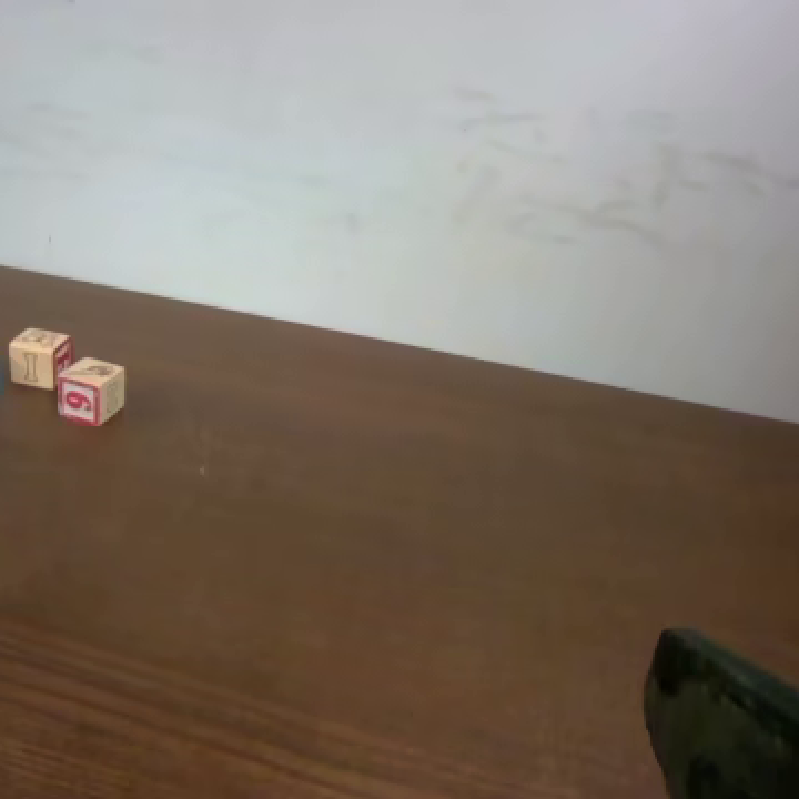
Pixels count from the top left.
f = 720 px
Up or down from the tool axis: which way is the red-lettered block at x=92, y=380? You'd move down.
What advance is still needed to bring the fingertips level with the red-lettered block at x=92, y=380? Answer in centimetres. 34 cm along the approach axis.
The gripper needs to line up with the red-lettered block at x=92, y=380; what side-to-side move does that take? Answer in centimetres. 13 cm left or so.
